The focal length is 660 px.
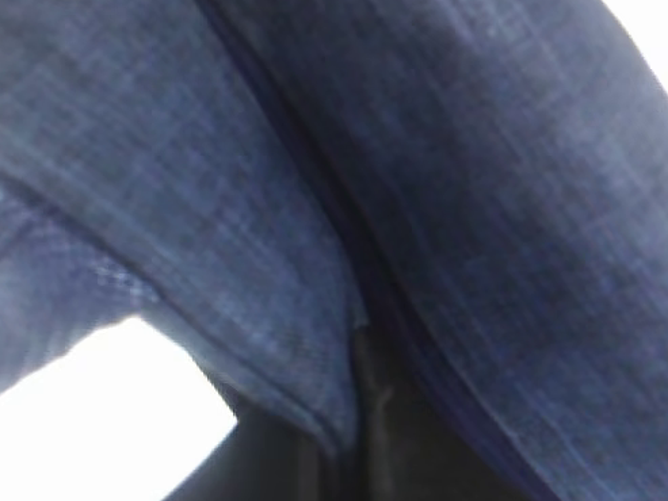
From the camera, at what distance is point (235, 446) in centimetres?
8.2

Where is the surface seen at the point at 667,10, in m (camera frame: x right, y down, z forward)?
(0.137, -0.099, 0.271)

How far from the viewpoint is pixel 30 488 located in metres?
0.290

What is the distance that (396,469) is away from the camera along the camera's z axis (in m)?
0.077

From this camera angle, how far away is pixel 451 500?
7.1 centimetres

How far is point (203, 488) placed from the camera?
0.073 m

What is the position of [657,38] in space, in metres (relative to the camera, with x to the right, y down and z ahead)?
(0.133, -0.087, 0.272)

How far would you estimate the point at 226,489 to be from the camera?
7.3 cm

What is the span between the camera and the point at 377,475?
7.6 cm

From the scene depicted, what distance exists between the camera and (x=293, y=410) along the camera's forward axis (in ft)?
0.294

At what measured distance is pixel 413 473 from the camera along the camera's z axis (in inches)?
3.00
